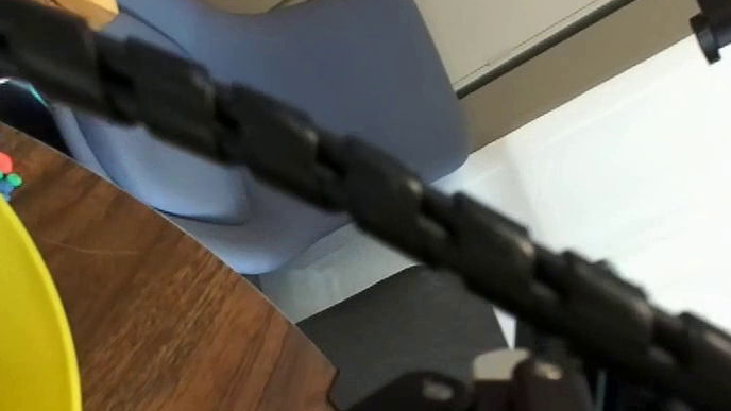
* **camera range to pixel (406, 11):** 6.1 feet.
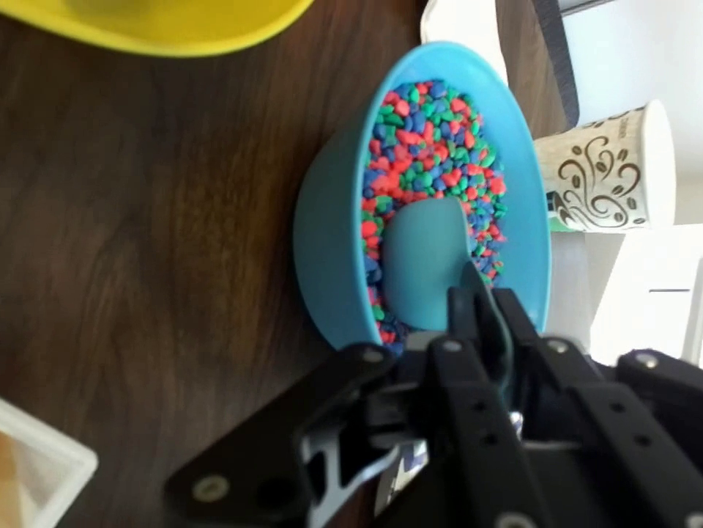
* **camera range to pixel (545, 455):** 0.3 feet.
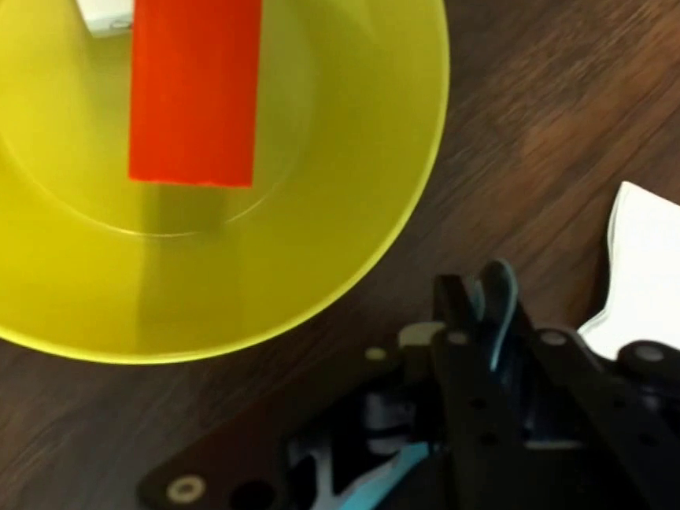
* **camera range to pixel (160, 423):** 0.8 feet.
